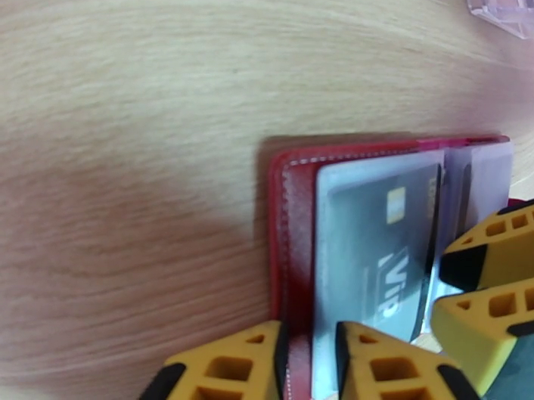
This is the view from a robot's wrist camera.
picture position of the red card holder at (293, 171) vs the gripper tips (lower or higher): higher
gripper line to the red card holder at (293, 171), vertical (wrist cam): up by 4.8cm
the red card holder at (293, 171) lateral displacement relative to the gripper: left by 0.5cm
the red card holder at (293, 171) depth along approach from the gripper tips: 1.5cm
